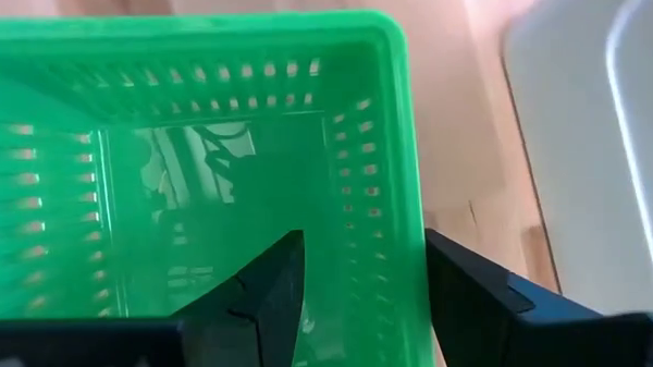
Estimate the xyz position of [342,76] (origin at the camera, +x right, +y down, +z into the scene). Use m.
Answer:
(0.005, -0.036, 0.119)

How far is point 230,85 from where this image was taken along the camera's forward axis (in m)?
0.118

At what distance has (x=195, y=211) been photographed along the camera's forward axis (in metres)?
0.149

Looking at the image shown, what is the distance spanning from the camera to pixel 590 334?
4.5 cm

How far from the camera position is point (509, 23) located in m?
0.178

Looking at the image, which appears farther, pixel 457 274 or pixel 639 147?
pixel 639 147

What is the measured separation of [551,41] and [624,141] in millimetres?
51

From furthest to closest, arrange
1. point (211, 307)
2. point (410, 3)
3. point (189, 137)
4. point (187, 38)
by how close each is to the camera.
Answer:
point (410, 3) > point (189, 137) > point (187, 38) > point (211, 307)

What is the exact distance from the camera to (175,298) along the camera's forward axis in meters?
0.149

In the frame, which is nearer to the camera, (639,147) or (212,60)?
(212,60)

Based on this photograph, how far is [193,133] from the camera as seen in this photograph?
0.482 feet

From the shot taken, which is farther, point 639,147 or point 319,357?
point 319,357

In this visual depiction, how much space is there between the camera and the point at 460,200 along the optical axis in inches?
6.89

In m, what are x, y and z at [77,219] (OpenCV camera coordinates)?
(-0.092, 0.013, 0.132)

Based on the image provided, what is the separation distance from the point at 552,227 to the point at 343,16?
154 mm

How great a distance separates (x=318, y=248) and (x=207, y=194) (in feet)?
0.173

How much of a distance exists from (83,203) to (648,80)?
0.785ft

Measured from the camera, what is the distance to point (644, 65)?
0.155 m

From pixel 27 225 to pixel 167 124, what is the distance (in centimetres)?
5.7

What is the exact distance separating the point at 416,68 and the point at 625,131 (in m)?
0.087

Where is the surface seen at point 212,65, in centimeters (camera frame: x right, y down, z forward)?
(-3.3, -3.4, 10.3)

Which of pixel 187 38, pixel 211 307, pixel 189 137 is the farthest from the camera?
pixel 189 137

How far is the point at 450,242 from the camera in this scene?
0.314ft
